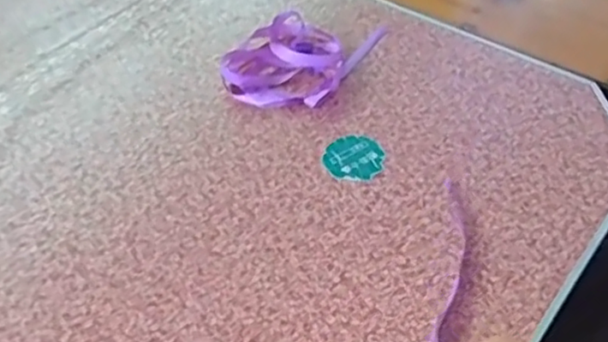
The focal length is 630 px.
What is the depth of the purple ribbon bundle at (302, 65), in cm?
54.3
